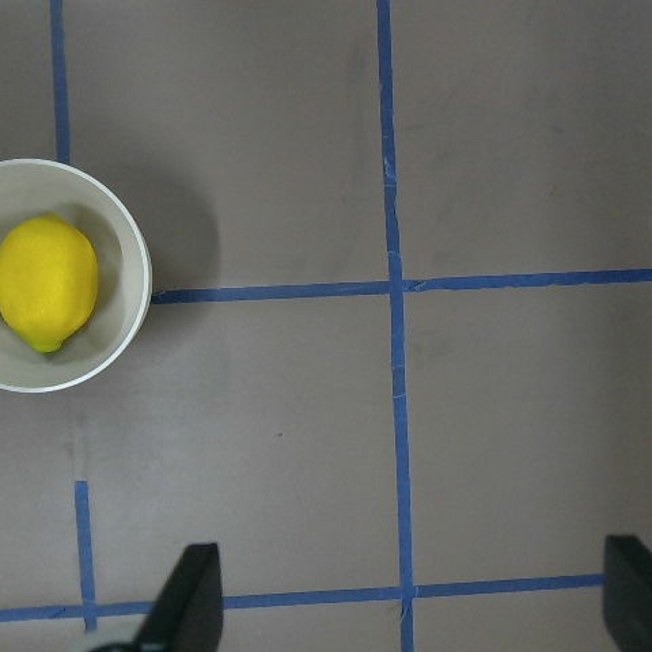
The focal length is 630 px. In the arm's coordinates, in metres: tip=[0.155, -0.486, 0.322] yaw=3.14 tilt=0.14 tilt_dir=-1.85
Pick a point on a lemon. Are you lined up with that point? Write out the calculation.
Lemon: at (46, 272)
Going straight down, the gripper lands at: (363, 411)
Error right in the picture ≈ -0.208 m
Error up in the picture ≈ 0.104 m
Picture right, in the arm's axes = (cos(yaw), sin(yaw)) = (cos(3.14), sin(3.14)) = (-1.000, 0.002)
Picture up, in the arm's axes = (-sin(yaw), cos(yaw)) = (-0.002, -1.000)
Move = error right × picture right + error up × picture up = -0.208 × (-1.000, 0.002) + 0.104 × (-0.002, -1.000) = (0.208, -0.104) m
Target = tip + move = (0.155, -0.486) + (0.208, -0.104) = (0.363, -0.590) m
Length of the move = √(0.208² + (-0.104)²) = 0.233 m
Lined up (within 0.02 m)? 0.233 ≥ 0.02, so no
